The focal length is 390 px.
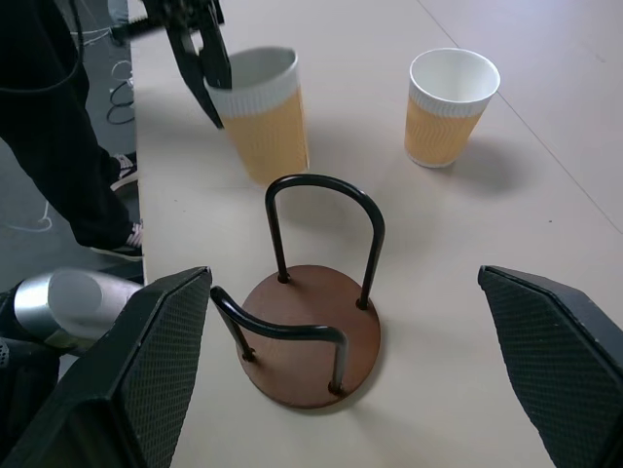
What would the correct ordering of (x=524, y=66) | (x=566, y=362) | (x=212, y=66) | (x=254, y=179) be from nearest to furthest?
(x=566, y=362), (x=212, y=66), (x=254, y=179), (x=524, y=66)

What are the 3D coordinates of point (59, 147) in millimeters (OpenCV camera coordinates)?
(-549, -193, 849)

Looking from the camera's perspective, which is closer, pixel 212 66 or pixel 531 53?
pixel 212 66

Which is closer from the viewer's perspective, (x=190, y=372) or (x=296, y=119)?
(x=190, y=372)

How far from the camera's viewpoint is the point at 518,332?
0.279 feet

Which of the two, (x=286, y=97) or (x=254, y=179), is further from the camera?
(x=254, y=179)

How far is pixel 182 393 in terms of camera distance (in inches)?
3.10

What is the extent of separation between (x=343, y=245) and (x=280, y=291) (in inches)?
2.61

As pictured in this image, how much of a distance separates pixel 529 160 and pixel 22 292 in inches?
20.47

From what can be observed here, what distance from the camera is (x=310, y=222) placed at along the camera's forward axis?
13.17 inches

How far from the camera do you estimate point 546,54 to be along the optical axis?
0.443m

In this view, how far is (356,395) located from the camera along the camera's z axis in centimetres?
25.5

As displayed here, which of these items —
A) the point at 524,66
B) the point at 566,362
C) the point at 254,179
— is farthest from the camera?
the point at 524,66

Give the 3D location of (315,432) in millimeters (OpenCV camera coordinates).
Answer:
(6, 126, 244)

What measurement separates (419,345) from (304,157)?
6.87 inches

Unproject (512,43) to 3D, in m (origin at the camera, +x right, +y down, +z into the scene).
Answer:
(0.248, -0.229, 0.456)

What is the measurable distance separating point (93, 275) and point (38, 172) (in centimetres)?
58.6

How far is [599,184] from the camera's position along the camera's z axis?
342 mm

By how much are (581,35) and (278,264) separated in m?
0.477

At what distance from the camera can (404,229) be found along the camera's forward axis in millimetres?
325

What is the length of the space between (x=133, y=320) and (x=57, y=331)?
0.401 metres

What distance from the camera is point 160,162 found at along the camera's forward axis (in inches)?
15.05

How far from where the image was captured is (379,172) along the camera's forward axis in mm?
361
